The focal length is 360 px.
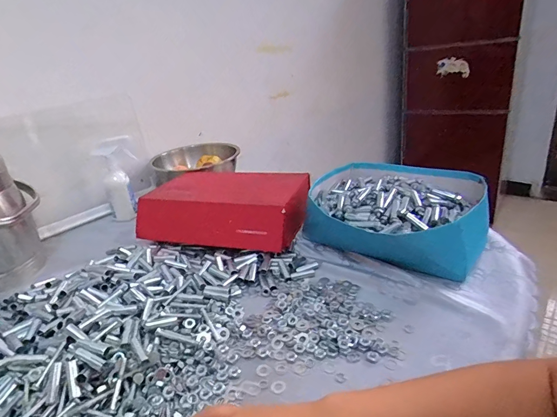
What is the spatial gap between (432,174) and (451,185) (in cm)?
4.6

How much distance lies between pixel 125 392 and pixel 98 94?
2.549ft

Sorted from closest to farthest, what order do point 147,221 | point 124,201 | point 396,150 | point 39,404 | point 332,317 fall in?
point 39,404, point 332,317, point 147,221, point 124,201, point 396,150

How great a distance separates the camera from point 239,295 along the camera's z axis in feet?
1.797

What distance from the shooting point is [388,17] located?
1797 mm

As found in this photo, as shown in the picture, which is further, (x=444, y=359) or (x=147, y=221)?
(x=147, y=221)

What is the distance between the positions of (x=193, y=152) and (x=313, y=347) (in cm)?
72.1

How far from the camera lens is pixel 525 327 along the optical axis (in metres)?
0.445

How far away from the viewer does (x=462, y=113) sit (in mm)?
1850

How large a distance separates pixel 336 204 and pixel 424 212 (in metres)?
0.146

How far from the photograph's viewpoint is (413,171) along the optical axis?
74.0 cm

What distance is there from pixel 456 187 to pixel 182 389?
1.881 feet

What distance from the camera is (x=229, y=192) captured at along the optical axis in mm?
714

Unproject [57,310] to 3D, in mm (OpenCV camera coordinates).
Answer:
(-310, 144, 508)

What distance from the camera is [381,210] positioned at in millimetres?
590

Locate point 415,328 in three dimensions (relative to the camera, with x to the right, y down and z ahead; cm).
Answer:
(17.2, 15.1, 45.7)

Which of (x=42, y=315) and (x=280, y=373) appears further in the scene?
(x=42, y=315)

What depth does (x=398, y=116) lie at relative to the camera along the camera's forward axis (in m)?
2.190

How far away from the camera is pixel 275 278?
57.3cm

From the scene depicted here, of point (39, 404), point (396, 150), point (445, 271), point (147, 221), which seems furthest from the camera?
point (396, 150)

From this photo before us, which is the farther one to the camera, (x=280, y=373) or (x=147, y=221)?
(x=147, y=221)

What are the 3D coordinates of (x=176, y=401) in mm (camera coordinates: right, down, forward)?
(-109, 205, 386)

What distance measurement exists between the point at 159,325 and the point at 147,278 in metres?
0.133
